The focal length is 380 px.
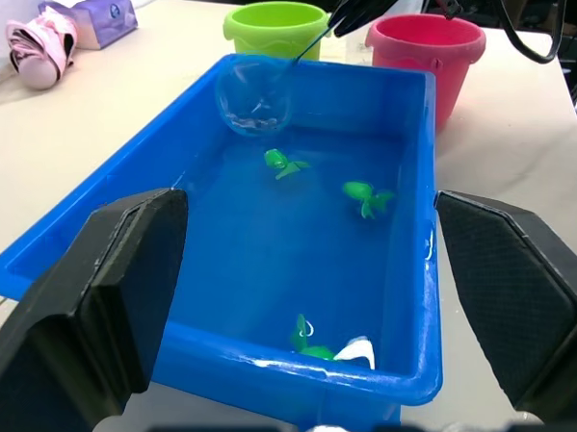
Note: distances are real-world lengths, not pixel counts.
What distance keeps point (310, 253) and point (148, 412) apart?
126mm

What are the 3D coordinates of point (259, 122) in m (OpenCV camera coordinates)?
(-0.026, -0.085, 0.342)

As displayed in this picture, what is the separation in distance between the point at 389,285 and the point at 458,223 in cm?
13.1

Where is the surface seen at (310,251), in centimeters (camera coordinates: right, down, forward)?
(1.4, 2.3, 24.3)

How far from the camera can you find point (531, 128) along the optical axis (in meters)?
0.39

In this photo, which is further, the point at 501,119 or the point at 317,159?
the point at 501,119

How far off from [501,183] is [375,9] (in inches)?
7.28

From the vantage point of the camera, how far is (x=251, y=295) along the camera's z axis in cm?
21.7

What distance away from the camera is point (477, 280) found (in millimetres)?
79

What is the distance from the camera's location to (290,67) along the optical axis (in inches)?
12.51

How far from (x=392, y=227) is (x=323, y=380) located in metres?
0.15

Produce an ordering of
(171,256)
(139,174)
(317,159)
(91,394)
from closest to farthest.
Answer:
(91,394), (171,256), (139,174), (317,159)

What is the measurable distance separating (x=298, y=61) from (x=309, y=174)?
9.9 centimetres

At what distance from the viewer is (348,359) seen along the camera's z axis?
17.4 cm

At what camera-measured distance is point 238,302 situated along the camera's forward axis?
0.701ft

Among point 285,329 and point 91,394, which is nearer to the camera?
point 91,394

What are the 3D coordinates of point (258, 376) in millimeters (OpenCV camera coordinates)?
(-10, 54, 127)

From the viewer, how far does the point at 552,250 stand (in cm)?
6.3

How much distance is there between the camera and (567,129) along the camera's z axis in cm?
39.1

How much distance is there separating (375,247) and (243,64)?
0.20 m

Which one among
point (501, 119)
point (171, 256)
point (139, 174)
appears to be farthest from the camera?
point (501, 119)

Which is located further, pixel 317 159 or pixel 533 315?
pixel 317 159

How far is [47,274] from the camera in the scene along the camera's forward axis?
2.27 inches
